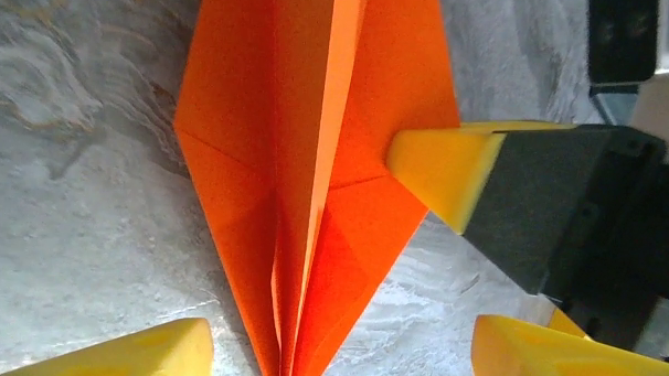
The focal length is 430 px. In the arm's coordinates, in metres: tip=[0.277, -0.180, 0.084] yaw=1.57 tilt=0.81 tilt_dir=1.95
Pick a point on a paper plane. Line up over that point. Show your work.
Paper plane: pixel (308, 133)
Spot straight below the gripper: (189, 255)
Gap right in the picture ~ 0.020 m
Gap up in the picture ~ 0.042 m
Picture right, in the arm's axes = (cos(yaw), sin(yaw)) = (cos(1.57), sin(1.57)) = (0.001, 1.000)
Picture up, in the arm's axes = (-sin(yaw), cos(yaw)) = (-1.000, 0.001)
Move = gap right * picture right + gap up * picture up = 0.020 * (0.001, 1.000) + 0.042 * (-1.000, 0.001) = (-0.042, 0.020) m
Target = tip + move = (0.277, -0.180) + (-0.042, 0.020) = (0.235, -0.160) m
Distance to move = sqrt((-0.042)**2 + 0.020**2) = 0.047 m
Lined up before moving (within 0.02 m)? 0.047 >= 0.02, so no
